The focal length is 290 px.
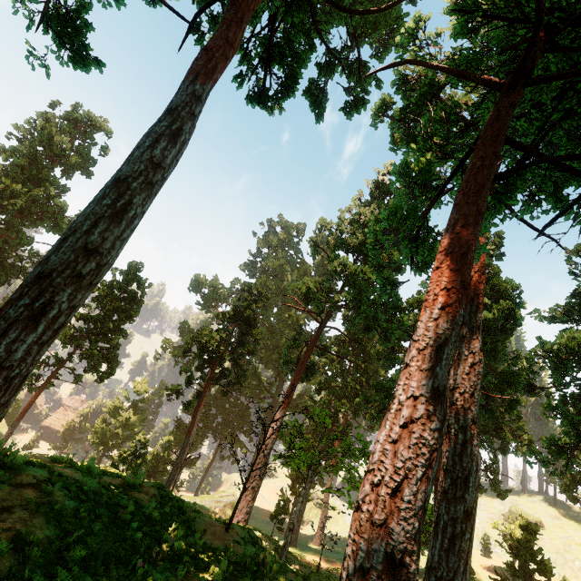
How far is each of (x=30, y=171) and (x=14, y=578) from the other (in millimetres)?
46941

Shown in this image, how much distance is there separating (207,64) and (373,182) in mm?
26676

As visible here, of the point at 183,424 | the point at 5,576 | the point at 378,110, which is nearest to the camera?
the point at 5,576

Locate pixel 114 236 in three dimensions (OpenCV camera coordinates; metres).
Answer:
(-3.74, -1.15, 6.19)

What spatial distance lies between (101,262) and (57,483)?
5.62 m

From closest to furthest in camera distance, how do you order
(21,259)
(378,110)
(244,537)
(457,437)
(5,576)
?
1. (5,576)
2. (457,437)
3. (378,110)
4. (244,537)
5. (21,259)

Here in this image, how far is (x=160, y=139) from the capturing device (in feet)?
22.6

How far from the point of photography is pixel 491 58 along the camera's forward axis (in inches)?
245

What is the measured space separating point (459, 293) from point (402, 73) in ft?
27.6

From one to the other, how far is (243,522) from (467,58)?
1027 inches

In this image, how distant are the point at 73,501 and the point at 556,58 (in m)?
15.1

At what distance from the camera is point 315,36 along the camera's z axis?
16.8m

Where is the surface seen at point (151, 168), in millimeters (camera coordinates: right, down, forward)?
(-3187, -2793, 6645)

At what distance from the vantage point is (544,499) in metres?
70.6

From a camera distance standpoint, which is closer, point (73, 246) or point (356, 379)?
point (73, 246)

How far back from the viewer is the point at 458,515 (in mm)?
8289

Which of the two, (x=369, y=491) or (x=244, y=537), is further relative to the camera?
(x=244, y=537)

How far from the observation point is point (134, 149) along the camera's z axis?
22.3 feet

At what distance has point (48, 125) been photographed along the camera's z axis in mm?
36688

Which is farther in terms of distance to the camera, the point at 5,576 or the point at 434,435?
the point at 5,576

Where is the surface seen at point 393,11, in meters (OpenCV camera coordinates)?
(5.01, -13.57, 14.12)

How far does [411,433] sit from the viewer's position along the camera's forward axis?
267 cm

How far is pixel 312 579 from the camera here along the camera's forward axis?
1070 cm
